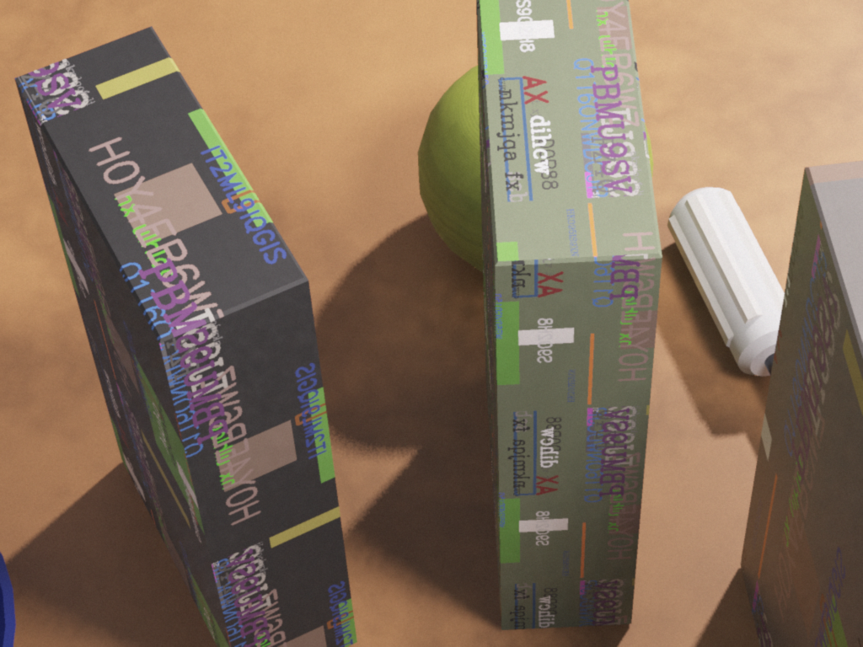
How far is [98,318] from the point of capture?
57.7cm

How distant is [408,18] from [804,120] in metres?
0.153

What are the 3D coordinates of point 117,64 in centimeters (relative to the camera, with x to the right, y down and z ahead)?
(-8.0, -6.6, 53.4)

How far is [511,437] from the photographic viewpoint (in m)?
0.550

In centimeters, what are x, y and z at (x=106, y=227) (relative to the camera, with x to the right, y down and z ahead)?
(-7.8, -2.3, 50.2)

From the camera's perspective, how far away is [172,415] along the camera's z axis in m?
0.513

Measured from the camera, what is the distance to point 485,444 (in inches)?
26.60

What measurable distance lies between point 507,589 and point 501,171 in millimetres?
156

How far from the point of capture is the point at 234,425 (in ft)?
1.706

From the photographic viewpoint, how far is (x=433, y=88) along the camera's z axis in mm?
770

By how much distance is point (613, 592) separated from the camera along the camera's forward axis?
61.8 cm

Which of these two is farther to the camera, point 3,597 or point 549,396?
point 3,597

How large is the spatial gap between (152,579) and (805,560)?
0.211 meters

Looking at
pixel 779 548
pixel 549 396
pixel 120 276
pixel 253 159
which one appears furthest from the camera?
pixel 253 159

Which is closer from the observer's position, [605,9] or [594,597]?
[605,9]

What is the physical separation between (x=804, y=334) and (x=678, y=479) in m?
0.155

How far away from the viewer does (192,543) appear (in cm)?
58.5

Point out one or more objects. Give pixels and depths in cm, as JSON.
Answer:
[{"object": "box", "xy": [565, 304], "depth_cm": 50.5}]
